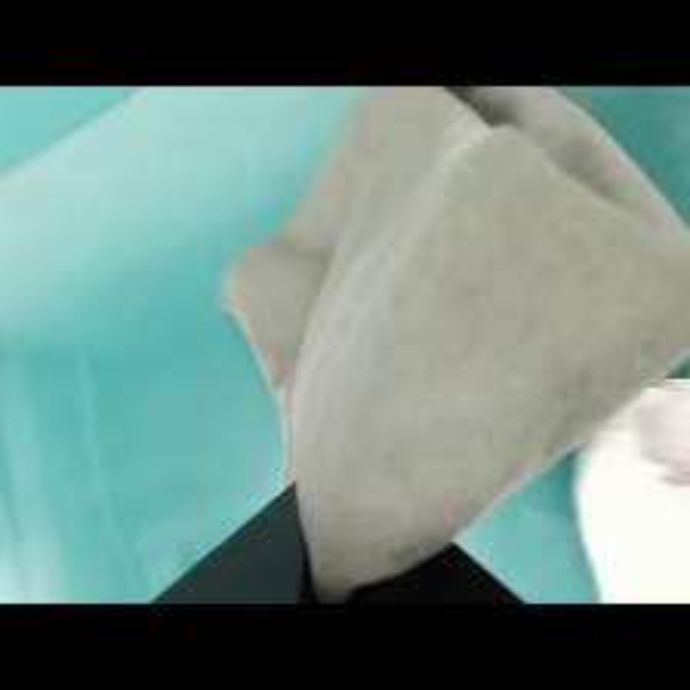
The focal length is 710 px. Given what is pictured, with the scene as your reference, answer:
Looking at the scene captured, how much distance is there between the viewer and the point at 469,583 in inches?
4.40
